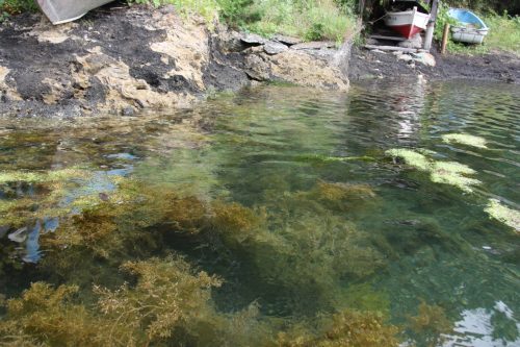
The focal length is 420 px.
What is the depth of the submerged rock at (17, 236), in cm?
303.7
